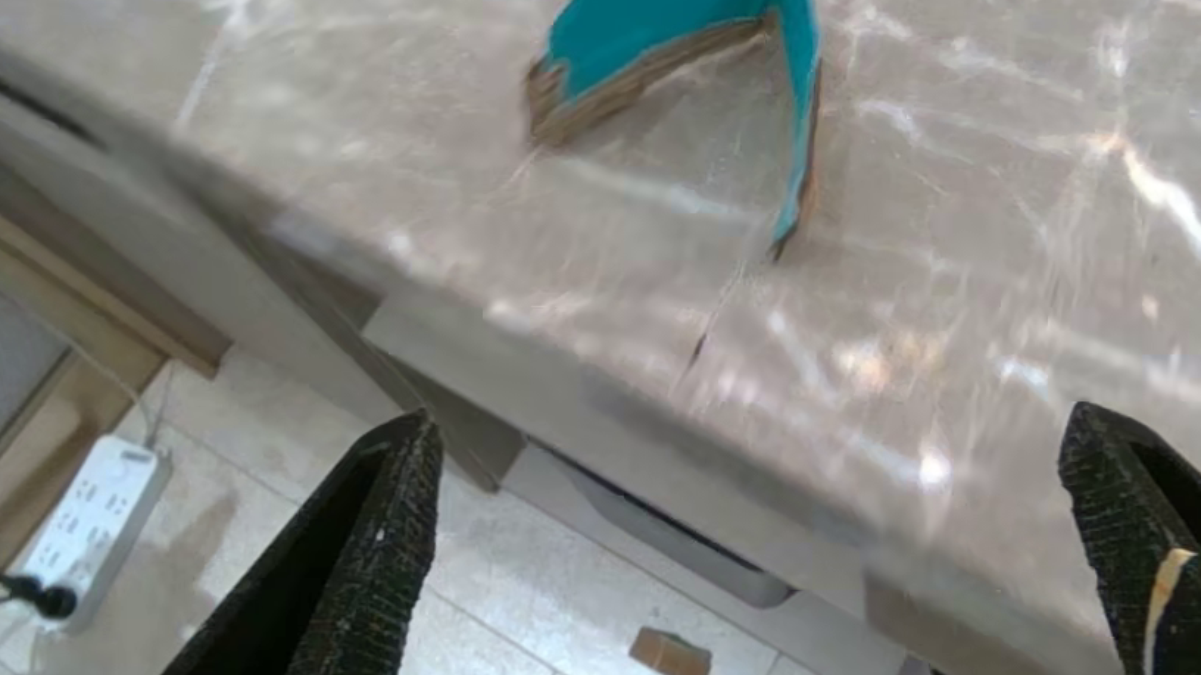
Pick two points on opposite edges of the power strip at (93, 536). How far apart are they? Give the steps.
Actual size: about 10.3 cm
Endpoints: (52, 514), (126, 554)
Size in pixels = sqrt((126 - 52)^2 + (554 - 514)^2) = 84 px
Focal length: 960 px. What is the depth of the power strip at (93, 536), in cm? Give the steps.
Depth = focal length * actual size / size in pixels = 960 * 10.3 / 84 = 117.7 cm
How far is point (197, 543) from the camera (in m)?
1.118
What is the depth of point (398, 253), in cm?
22.5
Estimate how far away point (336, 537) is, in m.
0.097
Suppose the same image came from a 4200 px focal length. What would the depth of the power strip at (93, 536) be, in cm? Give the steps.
Depth = focal length * actual size / size in pixels = 4200 * 10.3 / 84 = 515.0 cm
